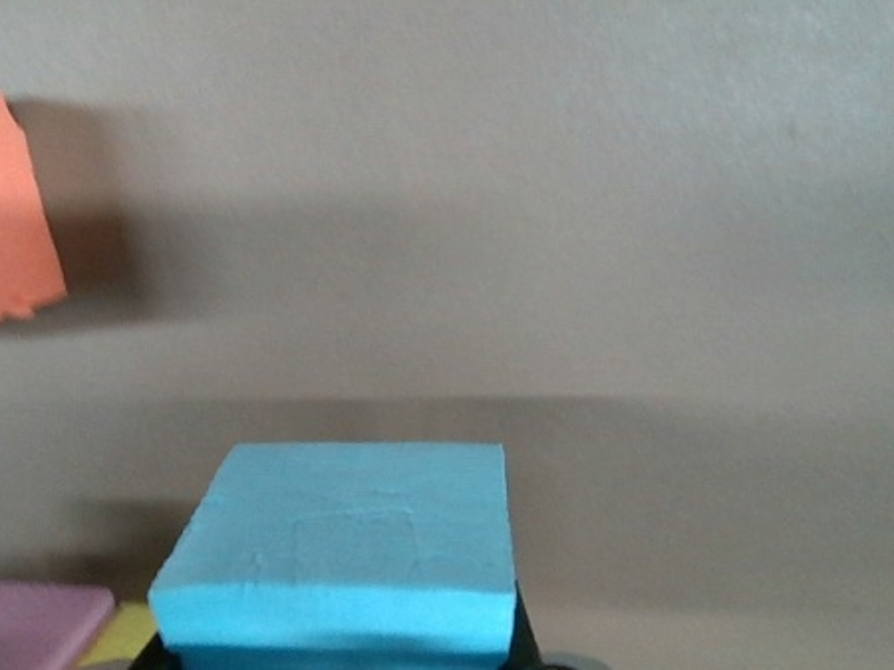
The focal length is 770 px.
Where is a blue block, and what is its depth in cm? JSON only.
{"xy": [334, 587], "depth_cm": 11.8}
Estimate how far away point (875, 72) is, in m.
0.20
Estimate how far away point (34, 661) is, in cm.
22.2
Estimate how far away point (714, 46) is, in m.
0.20
